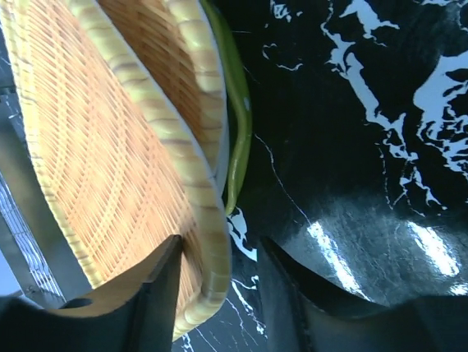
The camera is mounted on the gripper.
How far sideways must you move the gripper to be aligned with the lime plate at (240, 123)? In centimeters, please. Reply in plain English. I need to move sideways to line up with the lime plate at (240, 123), and the move is 1.1 cm to the right.
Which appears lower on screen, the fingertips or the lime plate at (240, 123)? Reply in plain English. In the picture, the fingertips appear lower than the lime plate at (240, 123).
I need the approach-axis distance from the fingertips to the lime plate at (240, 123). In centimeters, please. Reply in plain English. The remaining forward travel before the fingers are even with the lime plate at (240, 123) is 5.4 cm.
